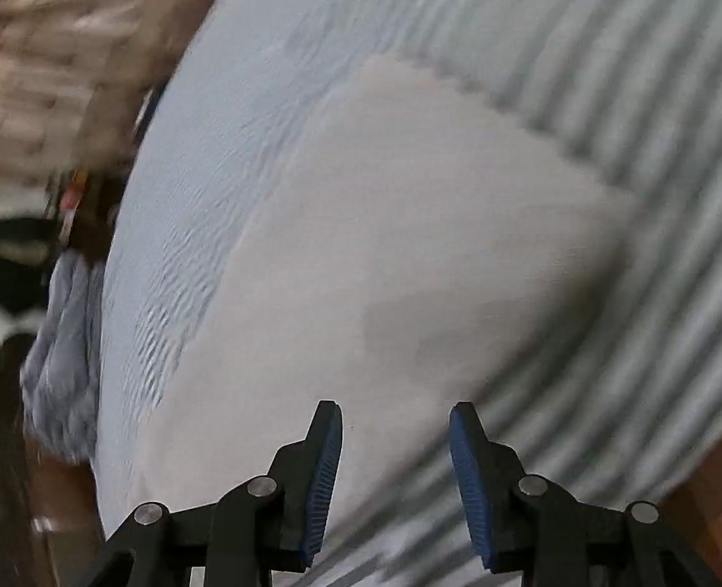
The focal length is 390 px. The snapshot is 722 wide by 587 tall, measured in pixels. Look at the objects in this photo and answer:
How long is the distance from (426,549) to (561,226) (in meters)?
0.148

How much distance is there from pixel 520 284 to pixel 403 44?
0.190 m

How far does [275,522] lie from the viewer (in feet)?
0.244

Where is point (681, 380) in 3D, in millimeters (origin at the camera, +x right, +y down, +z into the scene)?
(100, 26, 88)

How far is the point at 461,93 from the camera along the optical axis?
179 mm

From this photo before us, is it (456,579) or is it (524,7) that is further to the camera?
(524,7)

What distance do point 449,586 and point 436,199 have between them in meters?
0.179

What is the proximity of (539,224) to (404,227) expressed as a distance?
0.229ft

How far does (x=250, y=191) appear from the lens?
1.099 feet

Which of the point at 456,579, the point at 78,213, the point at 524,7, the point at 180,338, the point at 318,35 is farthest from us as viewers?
the point at 78,213

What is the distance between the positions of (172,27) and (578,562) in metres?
3.698

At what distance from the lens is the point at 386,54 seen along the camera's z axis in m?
0.235

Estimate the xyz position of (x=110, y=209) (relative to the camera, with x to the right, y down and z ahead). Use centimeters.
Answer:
(-219.6, -75.1, 281.0)

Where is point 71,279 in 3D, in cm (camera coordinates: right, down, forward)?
(-123.9, -7.7, 131.5)

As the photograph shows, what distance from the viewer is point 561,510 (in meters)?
0.065

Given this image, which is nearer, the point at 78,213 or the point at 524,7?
the point at 524,7

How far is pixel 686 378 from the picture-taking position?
87mm

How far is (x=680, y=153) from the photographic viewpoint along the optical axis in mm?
98

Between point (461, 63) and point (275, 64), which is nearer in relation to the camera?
point (461, 63)

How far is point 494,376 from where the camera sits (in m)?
0.140

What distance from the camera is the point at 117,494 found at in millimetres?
730

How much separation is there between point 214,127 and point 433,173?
1.401ft

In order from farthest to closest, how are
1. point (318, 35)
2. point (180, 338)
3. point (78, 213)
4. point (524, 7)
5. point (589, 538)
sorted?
point (78, 213), point (180, 338), point (318, 35), point (524, 7), point (589, 538)
